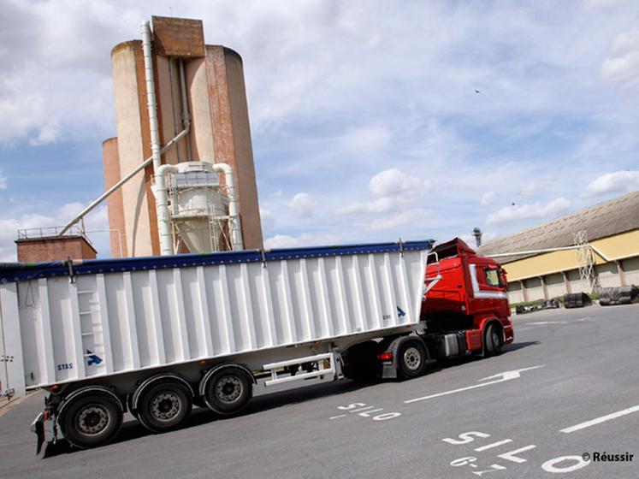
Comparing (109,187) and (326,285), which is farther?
(109,187)

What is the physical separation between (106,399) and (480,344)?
30.2ft

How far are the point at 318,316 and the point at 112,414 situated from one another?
4.37 m

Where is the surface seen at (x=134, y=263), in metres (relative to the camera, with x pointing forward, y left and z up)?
(9.52, 3.38, -0.45)

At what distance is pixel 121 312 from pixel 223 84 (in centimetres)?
2386

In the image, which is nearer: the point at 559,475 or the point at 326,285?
the point at 559,475

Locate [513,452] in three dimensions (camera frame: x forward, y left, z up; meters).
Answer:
(5.67, -2.12, -2.32)

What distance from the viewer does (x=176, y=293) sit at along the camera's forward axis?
9.73m

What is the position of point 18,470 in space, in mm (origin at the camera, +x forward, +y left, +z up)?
(7848, 4540, -3489)

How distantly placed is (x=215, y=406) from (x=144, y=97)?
23.5m

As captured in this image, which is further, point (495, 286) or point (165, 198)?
point (165, 198)

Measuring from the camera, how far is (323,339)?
1102 cm

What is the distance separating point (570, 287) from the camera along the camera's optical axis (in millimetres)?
44656

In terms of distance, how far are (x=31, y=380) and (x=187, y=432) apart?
8.92 ft

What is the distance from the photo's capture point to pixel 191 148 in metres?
30.1

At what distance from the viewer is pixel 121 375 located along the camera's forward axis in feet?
30.6

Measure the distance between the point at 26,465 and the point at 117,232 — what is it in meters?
26.8

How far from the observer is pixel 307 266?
1115cm

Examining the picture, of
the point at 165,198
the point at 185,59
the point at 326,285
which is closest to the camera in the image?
the point at 326,285

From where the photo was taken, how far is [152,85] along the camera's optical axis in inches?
1110

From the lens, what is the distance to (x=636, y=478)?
4.66 metres

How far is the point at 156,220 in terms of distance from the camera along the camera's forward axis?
28969 mm

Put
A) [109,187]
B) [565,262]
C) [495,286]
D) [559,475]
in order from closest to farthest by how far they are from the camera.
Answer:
[559,475]
[495,286]
[109,187]
[565,262]
